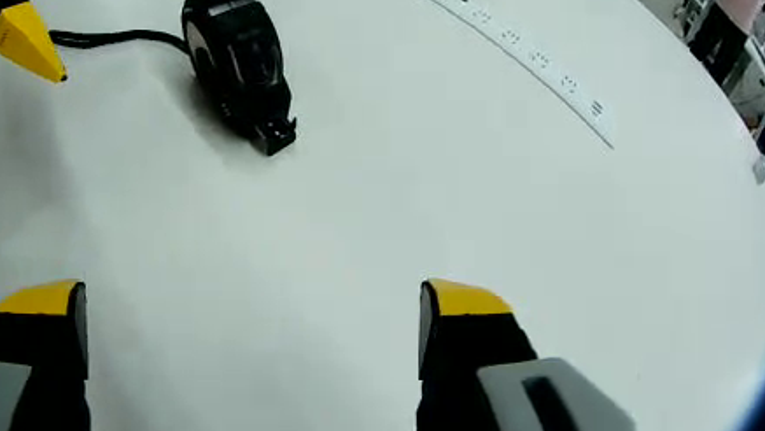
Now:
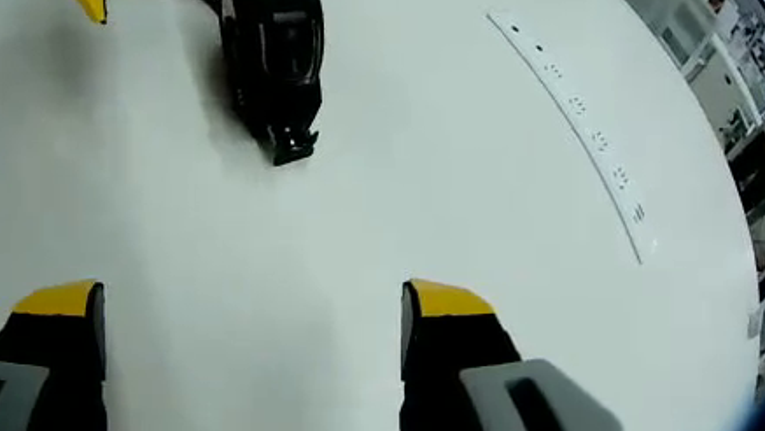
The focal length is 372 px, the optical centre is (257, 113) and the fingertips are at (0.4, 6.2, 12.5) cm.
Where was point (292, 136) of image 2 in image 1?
[276, 128]
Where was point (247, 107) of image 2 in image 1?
[233, 116]
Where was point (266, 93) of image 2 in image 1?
[246, 100]
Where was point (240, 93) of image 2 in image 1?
[225, 107]
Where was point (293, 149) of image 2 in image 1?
[280, 138]
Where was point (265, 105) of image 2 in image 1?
[247, 111]
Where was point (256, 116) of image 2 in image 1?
[242, 122]
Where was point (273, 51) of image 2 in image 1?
[245, 64]
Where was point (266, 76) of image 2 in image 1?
[243, 86]
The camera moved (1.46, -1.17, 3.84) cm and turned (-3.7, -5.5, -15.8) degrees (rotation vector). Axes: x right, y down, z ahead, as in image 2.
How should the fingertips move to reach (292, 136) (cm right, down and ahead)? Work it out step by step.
Match in image 1: (276, 128)
Lens distortion: small
Without the rotation = (276, 128) rotated by (3.7, 5.5, 15.8) degrees = (310, 114)
Shift in y = 114 - 136 = -22 px
Pixels from centre = 114 - 113 = 1 px
Depth = (focal length × move down - pixels from centre × move ahead) / shift = (372 × (-1.17) - 1 × 3.84) / (-22) = (-435.24 - 3.84) / (-22) = -439.08 / (-22) = 20.0 cm
Right of the camera = (x - centre x) × depth / focal length = (292 - 257) × 20.0 / 372 = 1.9 cm
Down from the camera = (y - centre y) × depth / focal length = (136 - 113) × 20.0 / 372 = 1.2 cm
From the fingertips = (right, down, depth) - fingertips = (1.9, 1.2, 20.0) - (0.4, 6.2, 12.5) = (1.5, -5.0, 7.5) cm
Between the fingers? no
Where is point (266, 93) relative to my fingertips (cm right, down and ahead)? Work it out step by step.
Match in image 1: (246, 100)
Lens distortion: small
Without the rotation = (246, 100) rotated by (3.7, 5.5, 15.8) degrees = (289, 78)
Shift in x = 289 - 266 = 23 px
Pixels from centre = 289 - 257 = 32 px
Depth = (focal length × move right - pixels from centre × move ahead) / shift = (372 × 1.46 - 32 × 3.84) / 23 = (543.12 - 122.88) / 23 = 420.24 / 23 = 18.3 cm
Right of the camera = (x - centre x) × depth / focal length = (266 - 257) × 18.3 / 372 = 0.4 cm
Down from the camera = (y - centre y) × depth / focal length = (93 - 113) × 18.3 / 372 = -1.0 cm
From the fingertips = (right, down, depth) - fingertips = (0.4, -1.0, 18.3) - (0.4, 6.2, 12.5) = (0.0, -7.2, 5.8) cm
Between the fingers? no
